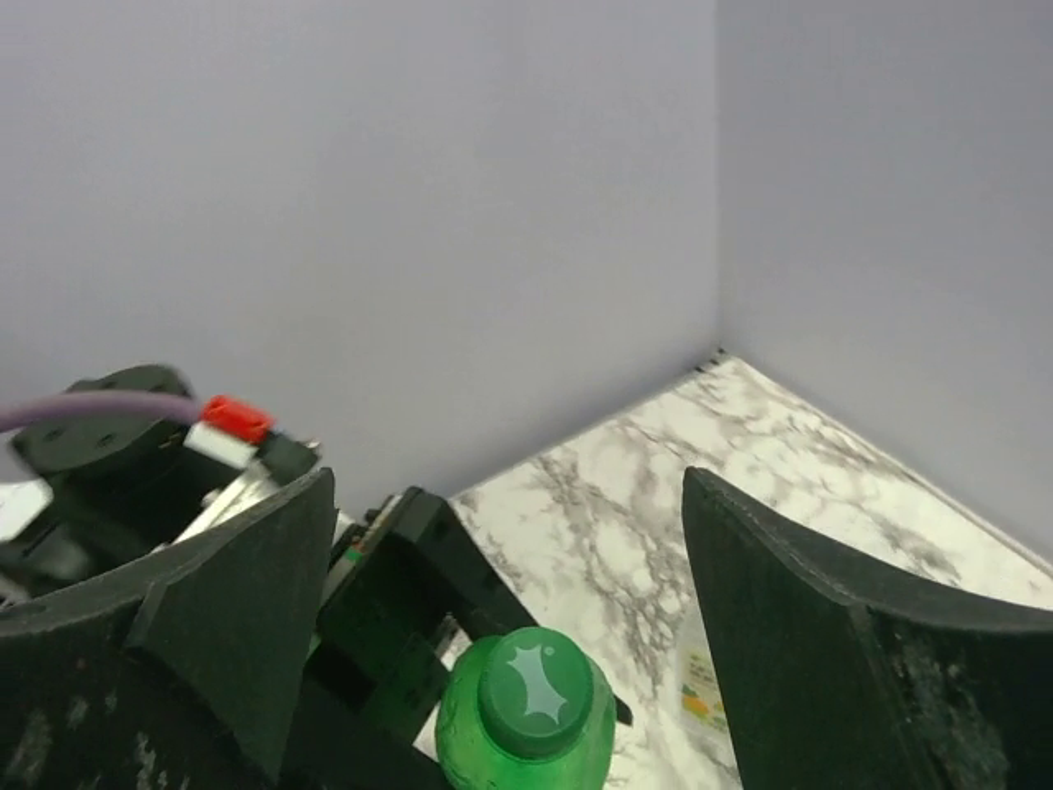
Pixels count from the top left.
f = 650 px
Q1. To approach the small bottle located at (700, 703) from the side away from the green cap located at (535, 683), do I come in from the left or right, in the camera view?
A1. Right

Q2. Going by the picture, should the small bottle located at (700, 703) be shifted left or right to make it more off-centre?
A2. Right

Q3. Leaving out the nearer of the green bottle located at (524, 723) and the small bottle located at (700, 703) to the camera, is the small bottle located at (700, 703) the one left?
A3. Yes

